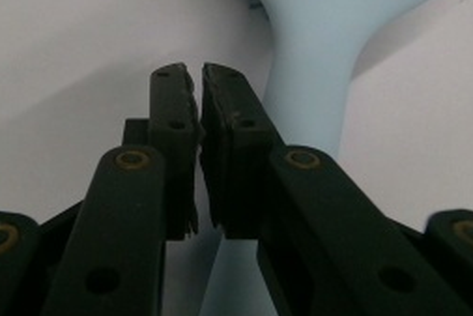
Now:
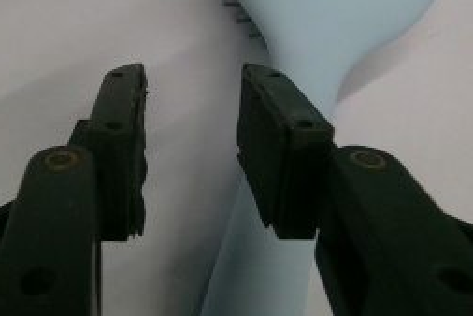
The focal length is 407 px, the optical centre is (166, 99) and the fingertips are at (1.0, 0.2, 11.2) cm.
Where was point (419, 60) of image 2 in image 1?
[446, 30]
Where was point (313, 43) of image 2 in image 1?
[322, 14]
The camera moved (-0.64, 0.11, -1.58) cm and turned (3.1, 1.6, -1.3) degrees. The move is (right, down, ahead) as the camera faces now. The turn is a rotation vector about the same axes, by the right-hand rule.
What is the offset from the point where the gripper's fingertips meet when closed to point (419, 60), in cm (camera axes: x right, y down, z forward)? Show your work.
In image 1: (446, 30)
Lens distortion: small
With the camera's turn undone = (446, 30) rotated by (-3.1, -1.6, 1.3) degrees = (429, 60)
Disparity in x = 429 - 419 = 10 px
Pixels from centre = 429 - 166 = 263 px
Depth = (focal length · move right - pixels from centre · move ahead) / disparity = (407 · (-0.64) - 263 · (-1.58)) / 10 = (-260.48 - (-415.54)) / 10 = 155.06 / 10 = 15.5 cm
Right of the camera = (x - centre x) · depth / focal length = (419 - 166) · 15.5 / 407 = 9.6 cm
Down from the camera = (y - centre y) · depth / focal length = (60 - 99) · 15.5 / 407 = -1.5 cm
From the fingertips = (right, down, depth) - fingertips = (9.6, -1.5, 15.5) - (1.0, 0.2, 11.2) = (8.6, -1.7, 4.3) cm
Between the fingers? no
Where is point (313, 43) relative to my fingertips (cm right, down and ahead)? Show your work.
In image 1: (322, 14)
Lens distortion: small
With the camera's turn undone = (322, 14) rotated by (-3.1, -1.6, 1.3) degrees = (309, 41)
Disparity in x = 309 - 313 = -4 px, too small to triangulate
Estimated depth ≈ 11.8 cm
Right of the camera = (x - centre x) · depth / focal length = (313 - 166) · 11.8 / 407 = 4.3 cm
Down from the camera = (y - centre y) · depth / focal length = (43 - 99) · 11.8 / 407 = -1.6 cm
From the fingertips = (right, down, depth) - fingertips = (4.3, -1.6, 11.8) - (1.0, 0.2, 11.2) = (3.3, -1.8, 0.6) cm
Between the fingers? maybe
